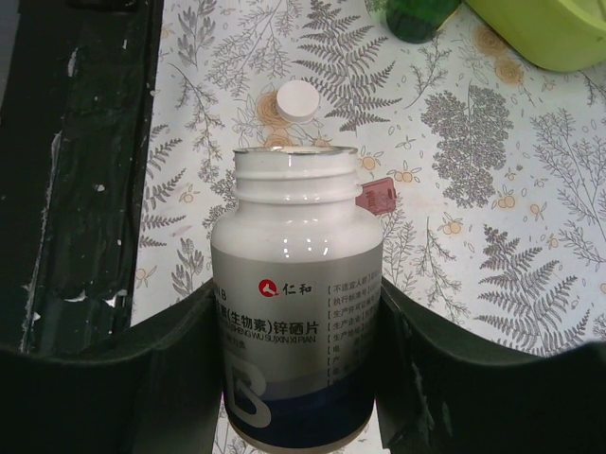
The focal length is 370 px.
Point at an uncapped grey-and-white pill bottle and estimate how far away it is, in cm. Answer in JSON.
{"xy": [296, 303], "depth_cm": 9.2}
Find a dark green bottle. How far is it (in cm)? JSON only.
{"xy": [412, 14], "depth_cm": 34.4}
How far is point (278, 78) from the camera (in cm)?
35.3
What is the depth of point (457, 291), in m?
0.31
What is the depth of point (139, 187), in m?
0.32
